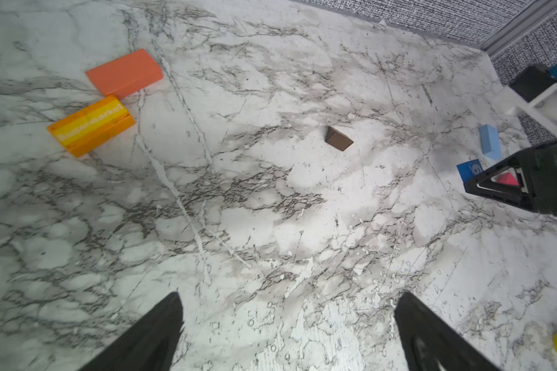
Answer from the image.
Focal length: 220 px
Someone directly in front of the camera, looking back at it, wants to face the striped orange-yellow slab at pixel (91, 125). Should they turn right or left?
right

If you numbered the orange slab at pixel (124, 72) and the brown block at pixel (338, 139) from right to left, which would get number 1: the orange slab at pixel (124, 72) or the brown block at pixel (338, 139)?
the brown block

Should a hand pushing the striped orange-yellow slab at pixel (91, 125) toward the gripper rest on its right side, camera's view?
no

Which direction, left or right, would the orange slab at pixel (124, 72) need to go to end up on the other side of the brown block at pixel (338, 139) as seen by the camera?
right

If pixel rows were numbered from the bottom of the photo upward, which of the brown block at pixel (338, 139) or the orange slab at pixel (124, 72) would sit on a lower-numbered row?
the brown block

